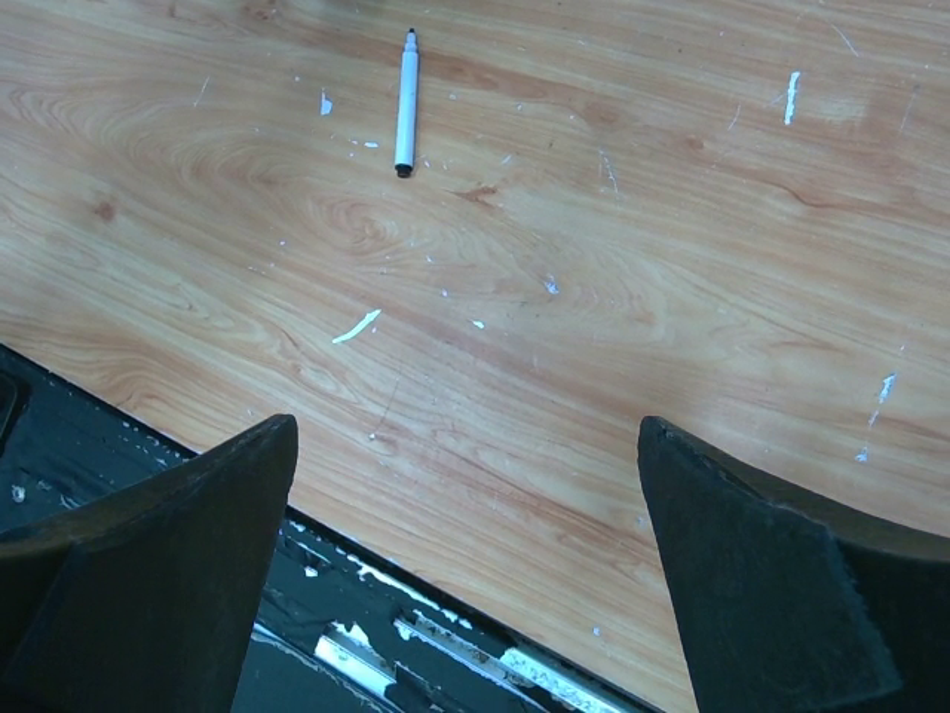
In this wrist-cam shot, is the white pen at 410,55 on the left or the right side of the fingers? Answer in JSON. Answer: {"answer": "left"}
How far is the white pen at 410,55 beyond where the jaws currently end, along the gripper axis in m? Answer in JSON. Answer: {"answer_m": 0.257}
